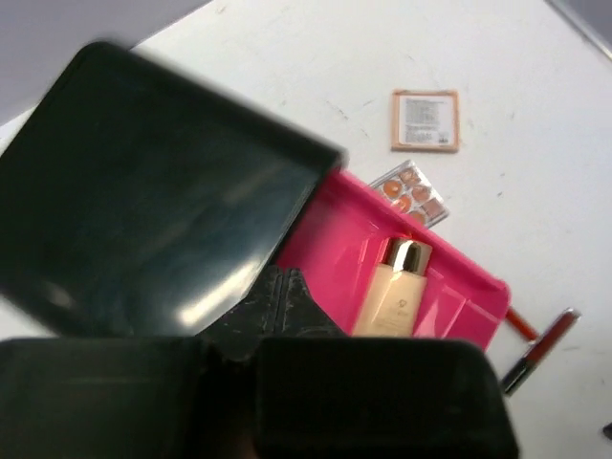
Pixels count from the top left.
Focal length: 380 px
### Find the distance between the tube at (394,292) and the camera. Use a full sentence.
Relative to the camera, the tube at (394,292) sits at a depth of 23.3 centimetres.

### Find the distance between pixel (76,170) and the camera. Use a full sentence.
Relative to the camera, pixel (76,170) sits at a depth of 23.0 centimetres.

### Find the distance between pixel (530,418) and the camera. Use a full sentence.
Relative to the camera, pixel (530,418) sits at a depth of 33.8 centimetres.

### Find the distance between pixel (496,190) and the camera. Use a full sentence.
Relative to the camera, pixel (496,190) sits at a depth of 38.5 centimetres.

### Find the distance between pixel (33,217) and the camera. Use a full sentence.
Relative to the camera, pixel (33,217) sits at a depth of 22.4 centimetres.

### Find the distance between pixel (470,390) and the camera. Use a full sentence.
Relative to the camera, pixel (470,390) sits at a depth of 3.1 centimetres.

### Need depth of pixel (417,349) from the camera. Use a full sentence.
Measured from the camera, pixel (417,349) is 3.3 centimetres away.

